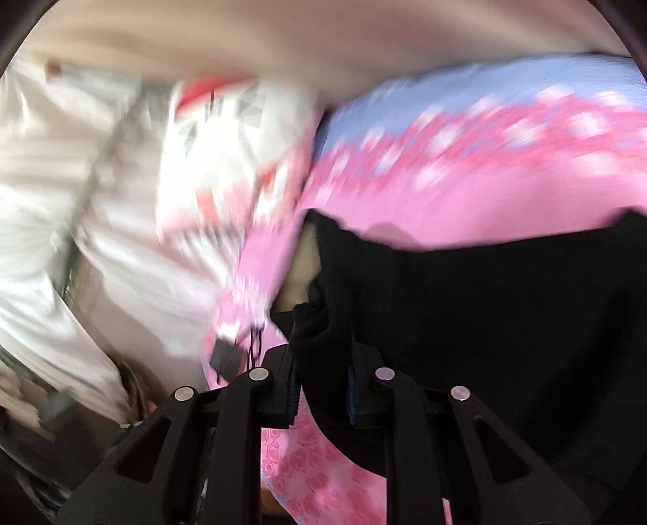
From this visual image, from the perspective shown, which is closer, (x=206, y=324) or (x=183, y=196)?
(x=183, y=196)

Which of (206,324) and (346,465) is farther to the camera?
(206,324)

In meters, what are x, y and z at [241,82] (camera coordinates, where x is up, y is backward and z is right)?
(0.367, -0.391, -0.166)

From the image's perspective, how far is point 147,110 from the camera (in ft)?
1.341

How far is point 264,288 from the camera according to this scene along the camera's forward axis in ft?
1.426

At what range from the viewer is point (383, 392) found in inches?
2.68

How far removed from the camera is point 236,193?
43.1cm

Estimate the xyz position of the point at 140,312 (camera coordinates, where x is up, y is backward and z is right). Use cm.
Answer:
(-12.2, -48.3, -44.5)

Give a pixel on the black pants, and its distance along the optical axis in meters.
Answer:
(485,306), 0.123 meters

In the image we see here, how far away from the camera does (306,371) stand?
0.276 ft

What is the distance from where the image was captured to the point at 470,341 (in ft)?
0.394

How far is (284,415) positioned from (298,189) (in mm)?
442

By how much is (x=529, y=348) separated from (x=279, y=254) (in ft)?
1.306

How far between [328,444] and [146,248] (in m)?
0.541

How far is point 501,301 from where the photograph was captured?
0.391ft

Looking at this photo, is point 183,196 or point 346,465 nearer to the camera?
point 346,465

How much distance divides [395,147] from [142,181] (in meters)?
0.549

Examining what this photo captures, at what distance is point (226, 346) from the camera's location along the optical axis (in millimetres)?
464
